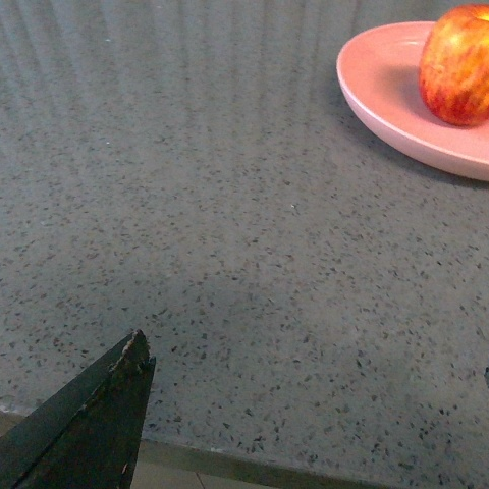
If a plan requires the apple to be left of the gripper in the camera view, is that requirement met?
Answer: no
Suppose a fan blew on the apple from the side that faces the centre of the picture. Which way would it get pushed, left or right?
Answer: right
